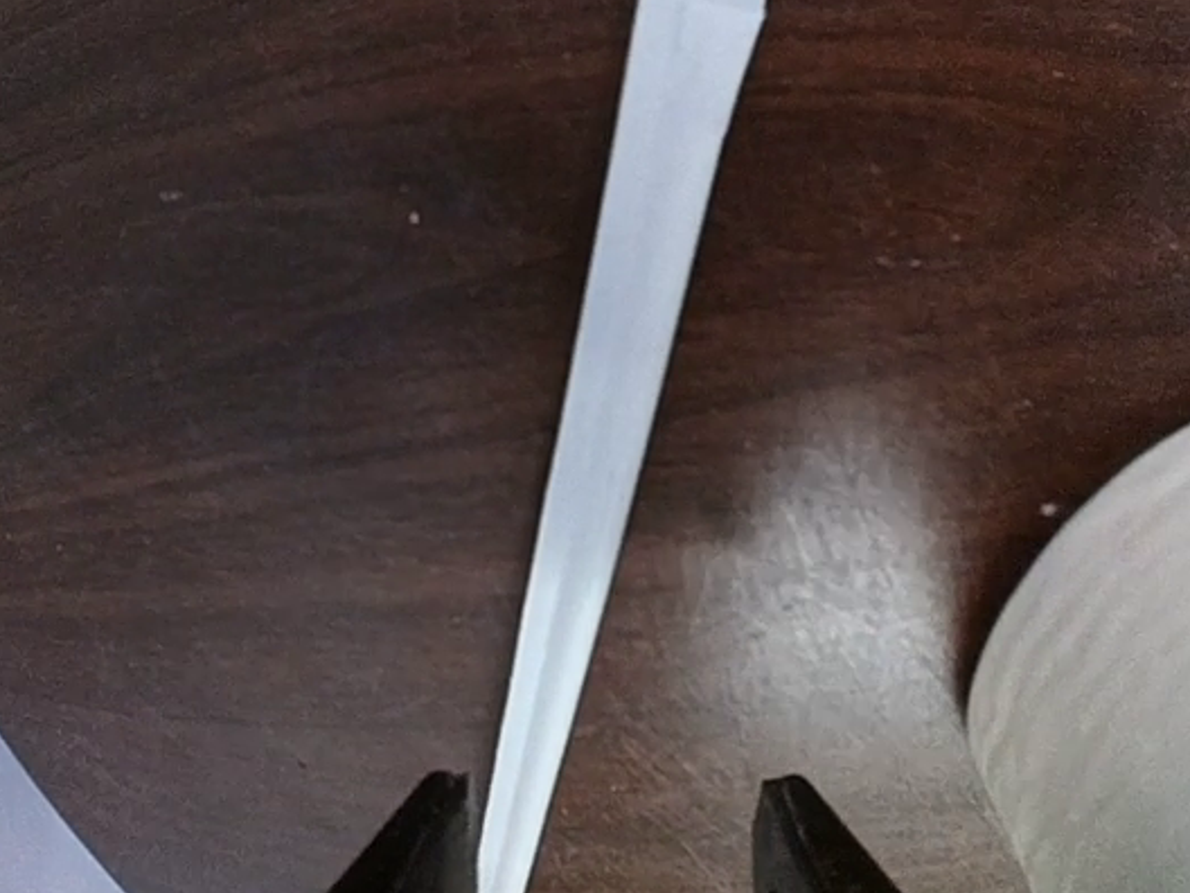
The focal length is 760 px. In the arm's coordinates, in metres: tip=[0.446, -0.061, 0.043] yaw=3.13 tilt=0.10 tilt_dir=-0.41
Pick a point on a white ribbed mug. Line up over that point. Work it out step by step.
White ribbed mug: at (1141, 679)
Spot straight below the gripper: (635, 661)
Error right in the picture ≈ 0.065 m
Error up in the picture ≈ 0.027 m (as if seen from straight overhead; perspective puts the point's pixel below the landing spot)
Picture right, in the arm's axes = (cos(yaw), sin(yaw)) = (cos(3.13), sin(3.13)) = (-1.000, 0.012)
Picture up, in the arm's axes = (-sin(yaw), cos(yaw)) = (-0.012, -1.000)
Move = error right · picture right + error up · picture up = 0.065 · (-1.000, 0.012) + 0.027 · (-0.012, -1.000) = (-0.065, -0.026) m
Target = tip + move = (0.446, -0.061) + (-0.065, -0.026) = (0.381, -0.087) m
Length of the move = √((-0.065)² + (-0.026)²) = 0.070 m
Lined up already (within 0.02 m)? 0.070 ≥ 0.02, so no
